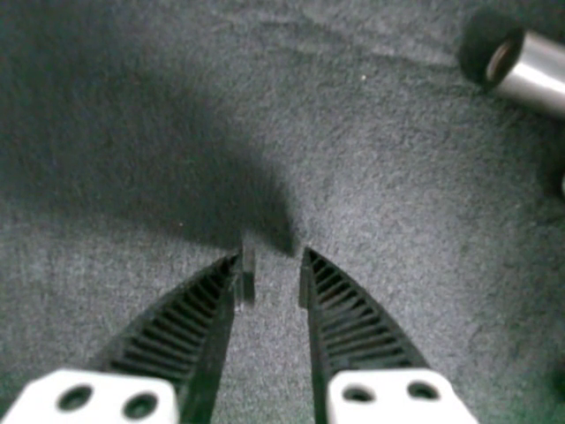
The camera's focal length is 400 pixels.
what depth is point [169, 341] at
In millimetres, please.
roughly 90 mm

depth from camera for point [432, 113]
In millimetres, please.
roughly 125 mm

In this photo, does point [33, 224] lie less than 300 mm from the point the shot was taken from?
yes

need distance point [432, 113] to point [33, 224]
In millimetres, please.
roughly 136 mm

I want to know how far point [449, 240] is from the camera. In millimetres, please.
roughly 133 mm

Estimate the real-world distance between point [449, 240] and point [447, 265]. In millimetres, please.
roughly 9 mm

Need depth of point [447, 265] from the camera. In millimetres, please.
roughly 135 mm

